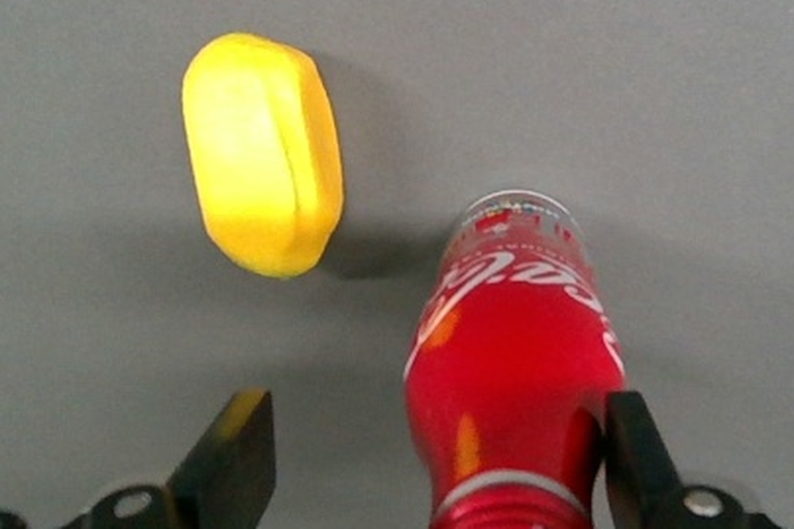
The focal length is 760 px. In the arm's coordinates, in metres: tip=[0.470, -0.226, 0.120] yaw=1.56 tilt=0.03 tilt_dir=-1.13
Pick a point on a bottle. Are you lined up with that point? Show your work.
Bottle: pixel (508, 378)
Where the gripper would land: (427, 420)
Gap right in the image ~ 0.017 m
Gap up in the image ~ 0.015 m
Image right, in the arm's axes = (cos(yaw), sin(yaw)) = (cos(1.56), sin(1.56)) = (0.011, 1.000)
Image up, in the arm's axes = (-sin(yaw), cos(yaw)) = (-1.000, 0.011)
Move = gap right * image right + gap up * image up = 0.017 * (0.011, 1.000) + 0.015 * (-1.000, 0.011) = (-0.015, 0.017) m
Goal = tip + move = (0.470, -0.226) + (-0.015, 0.017) = (0.455, -0.209) m
Length of the move = sqrt((-0.015)**2 + 0.017**2) = 0.023 m
Lined up (within 0.02 m)? 0.023 >= 0.02, so no
